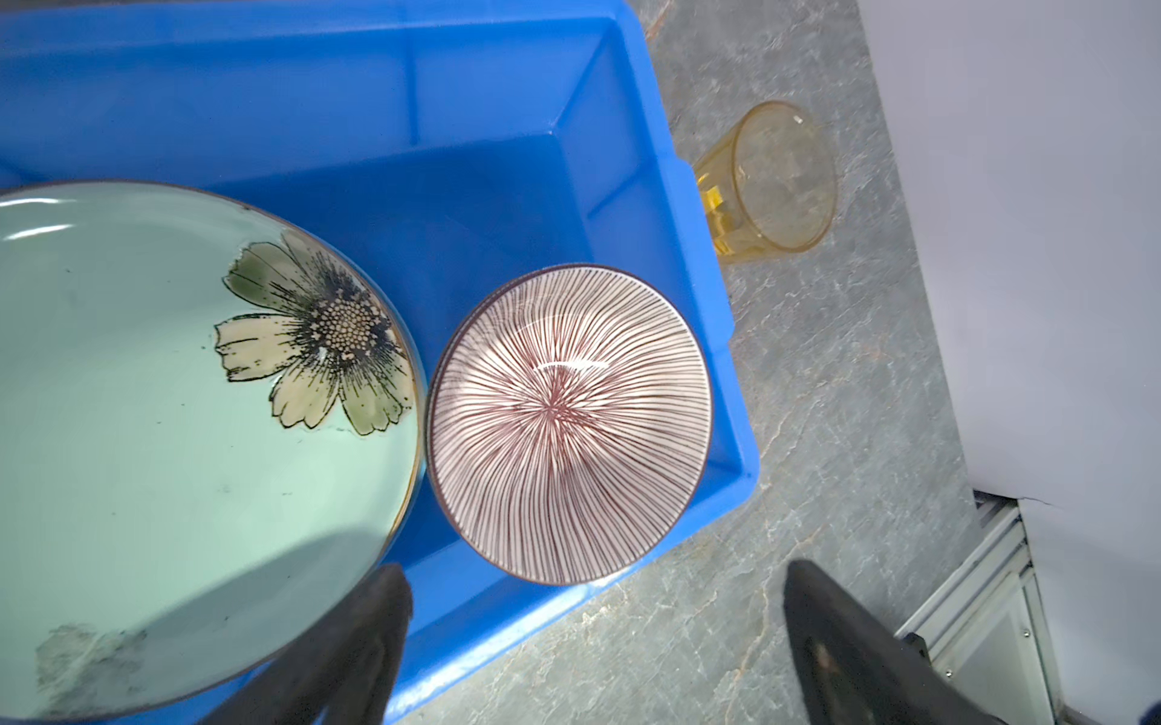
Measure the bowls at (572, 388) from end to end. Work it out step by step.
True span ≈ 11.3 cm
Endpoints: (554, 585), (584, 264)
Span in the image = √((584 - 554)² + (585 - 264)²) = 322 px
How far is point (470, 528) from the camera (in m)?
0.142
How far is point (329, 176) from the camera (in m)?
0.228
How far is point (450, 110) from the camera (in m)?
0.216
